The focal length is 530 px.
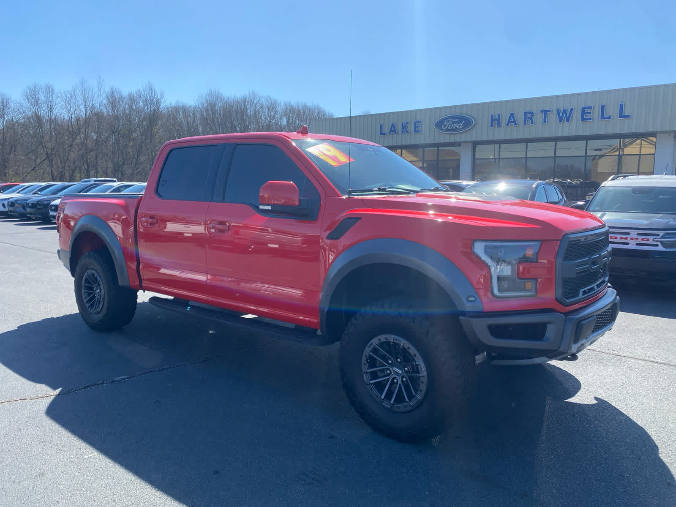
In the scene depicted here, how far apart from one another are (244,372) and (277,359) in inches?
17.3

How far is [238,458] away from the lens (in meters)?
3.16

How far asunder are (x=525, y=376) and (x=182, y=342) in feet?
11.0

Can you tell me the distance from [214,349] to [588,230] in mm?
3573

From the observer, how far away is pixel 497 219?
10.5 feet

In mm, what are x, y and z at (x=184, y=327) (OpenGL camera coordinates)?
(-1752, -844, -6078)

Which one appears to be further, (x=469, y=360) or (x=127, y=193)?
(x=127, y=193)

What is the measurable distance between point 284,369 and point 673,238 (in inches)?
222

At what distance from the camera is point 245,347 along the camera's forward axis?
17.6ft

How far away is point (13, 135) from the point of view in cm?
5194

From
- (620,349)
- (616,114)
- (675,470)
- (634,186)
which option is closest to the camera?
(675,470)

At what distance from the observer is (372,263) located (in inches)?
136

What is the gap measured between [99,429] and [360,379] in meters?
1.76

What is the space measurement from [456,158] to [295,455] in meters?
26.2

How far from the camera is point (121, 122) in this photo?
179 ft

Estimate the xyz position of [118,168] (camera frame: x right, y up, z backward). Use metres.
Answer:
(-23.05, 8.88, -55.69)

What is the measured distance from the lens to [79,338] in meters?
5.55

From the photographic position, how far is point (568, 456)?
3.20m

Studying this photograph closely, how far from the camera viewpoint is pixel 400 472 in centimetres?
302

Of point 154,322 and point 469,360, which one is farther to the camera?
point 154,322

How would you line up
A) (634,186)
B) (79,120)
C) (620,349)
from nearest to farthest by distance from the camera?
1. (620,349)
2. (634,186)
3. (79,120)

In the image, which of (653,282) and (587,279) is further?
(653,282)

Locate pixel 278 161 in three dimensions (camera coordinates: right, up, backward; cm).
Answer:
(-48, 74, -425)
